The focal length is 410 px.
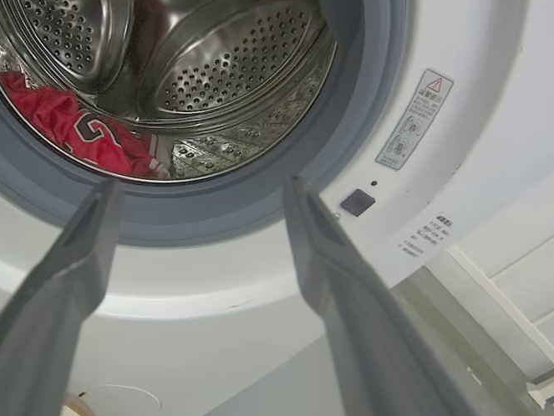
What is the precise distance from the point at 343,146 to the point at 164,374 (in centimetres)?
33.6

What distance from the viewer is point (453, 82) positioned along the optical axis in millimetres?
320

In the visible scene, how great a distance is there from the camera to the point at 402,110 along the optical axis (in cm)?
32.9

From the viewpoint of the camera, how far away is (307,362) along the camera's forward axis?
99.7 centimetres

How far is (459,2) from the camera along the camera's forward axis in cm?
28.0

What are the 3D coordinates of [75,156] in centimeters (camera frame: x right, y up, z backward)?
(-21.4, 5.3, -40.8)

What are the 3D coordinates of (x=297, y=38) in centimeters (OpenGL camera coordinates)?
(3.4, 28.9, -69.0)

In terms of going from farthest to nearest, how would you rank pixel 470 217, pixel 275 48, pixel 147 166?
pixel 275 48 > pixel 147 166 > pixel 470 217

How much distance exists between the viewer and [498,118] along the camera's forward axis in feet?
1.069

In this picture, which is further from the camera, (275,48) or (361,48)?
(275,48)

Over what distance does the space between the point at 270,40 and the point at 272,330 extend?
47.5 centimetres

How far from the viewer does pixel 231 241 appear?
392mm

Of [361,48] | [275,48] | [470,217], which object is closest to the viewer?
[361,48]

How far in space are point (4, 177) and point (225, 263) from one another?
0.213 metres

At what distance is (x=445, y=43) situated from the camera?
0.299 m

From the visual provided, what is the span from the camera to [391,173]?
36.9 cm

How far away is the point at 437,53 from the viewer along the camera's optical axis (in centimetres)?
30.3

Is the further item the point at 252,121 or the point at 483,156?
the point at 252,121

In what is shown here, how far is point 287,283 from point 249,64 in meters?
0.435

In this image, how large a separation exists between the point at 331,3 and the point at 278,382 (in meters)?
0.769

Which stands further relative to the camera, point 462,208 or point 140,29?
point 140,29

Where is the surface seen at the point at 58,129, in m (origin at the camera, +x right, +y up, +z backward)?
(-0.243, 0.086, -0.421)

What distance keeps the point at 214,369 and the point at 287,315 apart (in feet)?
0.405
